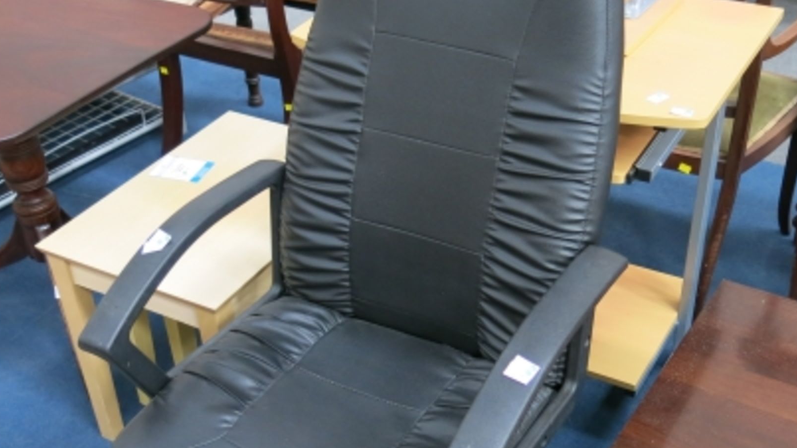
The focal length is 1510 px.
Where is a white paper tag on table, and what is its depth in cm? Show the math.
Position in the image: (181, 168)
Opposite edges: (152, 168), (212, 167)
Apparent span = √((212 − 152)² + (168 − 167)²) = 60 px
Physical span ≈ 10.3 cm
Depth = focal length × physical span / apparent span = 1510 × 10.3 / 60 = 259.2 cm
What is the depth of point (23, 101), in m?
2.518
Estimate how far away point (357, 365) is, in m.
2.196
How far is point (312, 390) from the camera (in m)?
2.154
